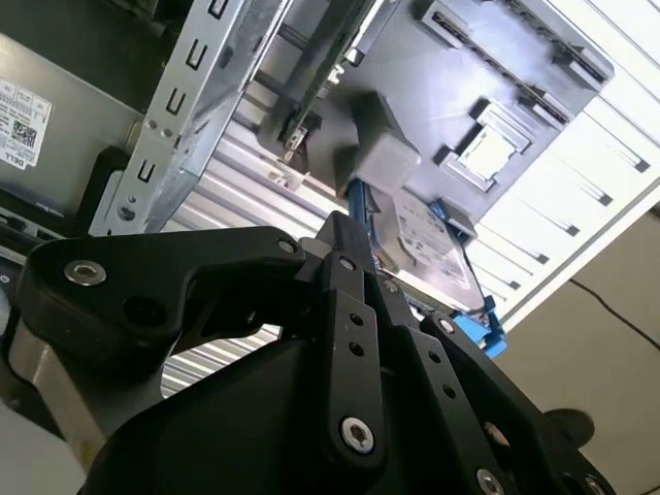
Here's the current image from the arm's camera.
d_depth(the worktop at 619,103, point 370,140) ... 11.6 cm
the hard drive at 428,242 depth from viewpoint ... 30.3 cm
point 565,409 depth estimate ... 178.9 cm
point 370,329 depth estimate ... 9.1 cm
spatial distance point 370,329 to the hard drive at 428,242 ... 22.2 cm
depth at point 101,25 ... 25.0 cm
3D dist point 101,25 to the worktop at 619,103 ... 39.4 cm
